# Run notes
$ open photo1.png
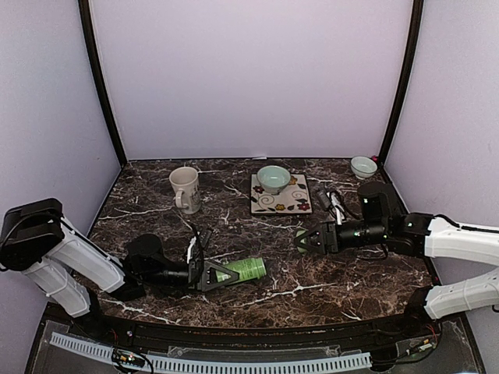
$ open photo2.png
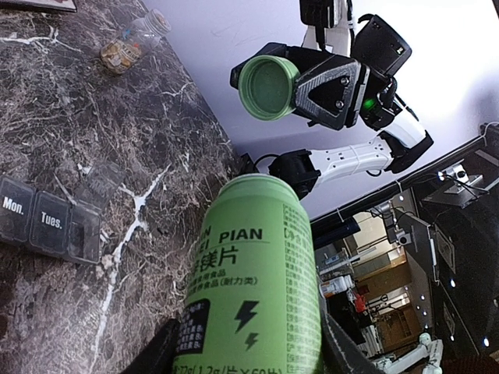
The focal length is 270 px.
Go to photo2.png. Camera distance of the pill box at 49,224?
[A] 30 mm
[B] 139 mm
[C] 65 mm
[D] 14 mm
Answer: [B] 139 mm
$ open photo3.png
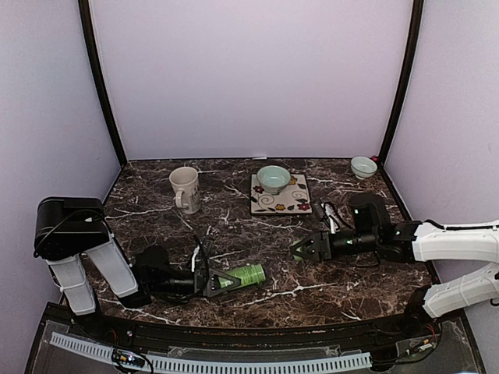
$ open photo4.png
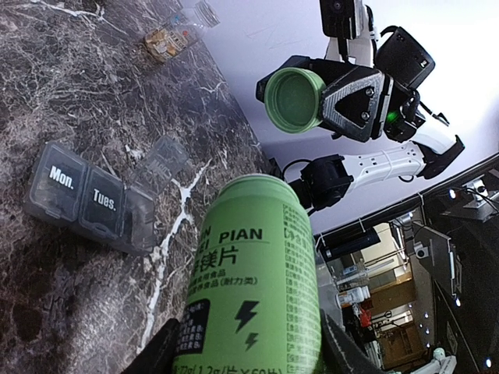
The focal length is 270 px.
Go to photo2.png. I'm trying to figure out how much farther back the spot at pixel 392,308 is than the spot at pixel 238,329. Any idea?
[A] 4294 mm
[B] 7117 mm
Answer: [A] 4294 mm
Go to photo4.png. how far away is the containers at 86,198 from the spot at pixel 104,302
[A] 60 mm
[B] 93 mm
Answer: [A] 60 mm
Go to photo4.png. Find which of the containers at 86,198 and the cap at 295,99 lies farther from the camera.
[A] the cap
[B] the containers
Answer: [A] the cap
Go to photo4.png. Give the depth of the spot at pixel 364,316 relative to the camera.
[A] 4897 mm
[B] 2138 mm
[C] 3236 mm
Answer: [C] 3236 mm
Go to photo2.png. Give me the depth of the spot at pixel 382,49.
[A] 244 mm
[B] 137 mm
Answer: [A] 244 mm
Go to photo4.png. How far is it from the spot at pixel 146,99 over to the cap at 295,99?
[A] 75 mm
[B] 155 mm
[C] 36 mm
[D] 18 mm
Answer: [B] 155 mm
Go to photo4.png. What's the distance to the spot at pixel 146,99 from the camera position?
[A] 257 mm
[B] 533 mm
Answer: [A] 257 mm
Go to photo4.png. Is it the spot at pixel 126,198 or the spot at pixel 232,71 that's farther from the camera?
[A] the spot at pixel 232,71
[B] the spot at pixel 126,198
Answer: [A] the spot at pixel 232,71
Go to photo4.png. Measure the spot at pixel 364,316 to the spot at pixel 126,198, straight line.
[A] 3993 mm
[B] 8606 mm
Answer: [A] 3993 mm
